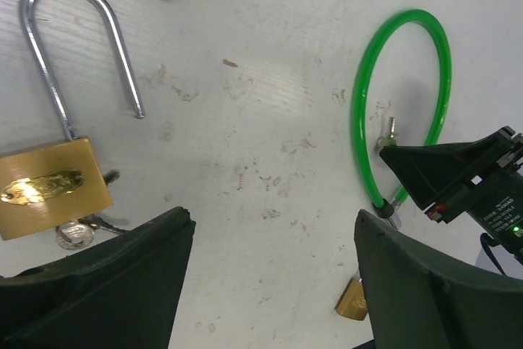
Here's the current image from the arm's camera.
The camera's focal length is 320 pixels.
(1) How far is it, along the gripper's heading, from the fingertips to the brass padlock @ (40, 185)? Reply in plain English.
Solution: Roughly 2.3 cm ahead of the tips.
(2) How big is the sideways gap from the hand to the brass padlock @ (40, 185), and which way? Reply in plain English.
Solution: 12.9 cm to the left, approximately.
